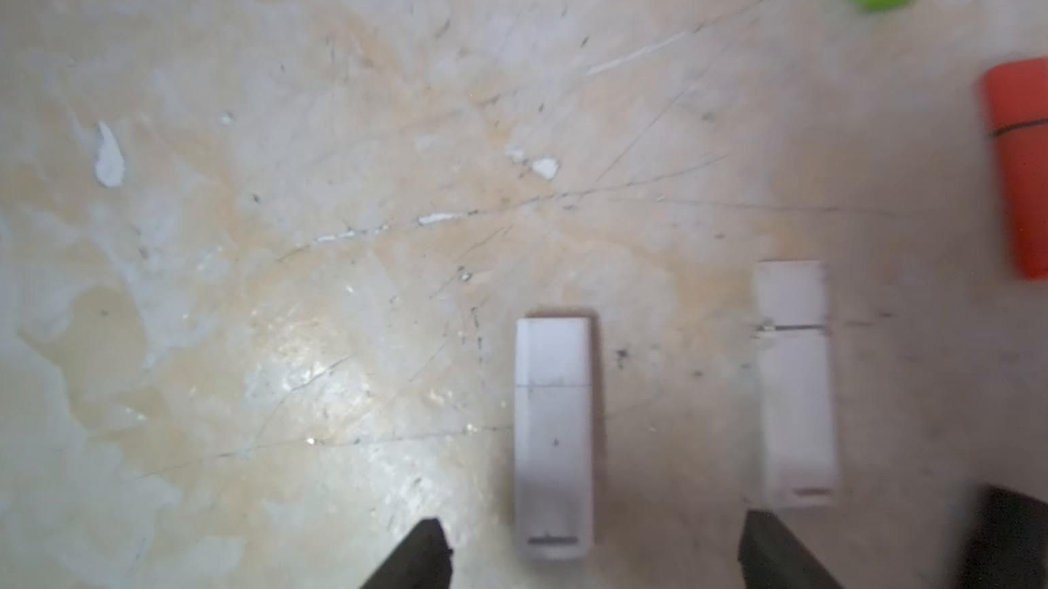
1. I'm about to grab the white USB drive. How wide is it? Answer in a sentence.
Side to side, the width of the white USB drive is about 2.2 cm.
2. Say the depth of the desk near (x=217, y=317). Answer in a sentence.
The desk sits 12.3 cm from the camera.
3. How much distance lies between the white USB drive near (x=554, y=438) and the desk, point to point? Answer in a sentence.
The distance of the white USB drive from the desk is about 9.7 cm.
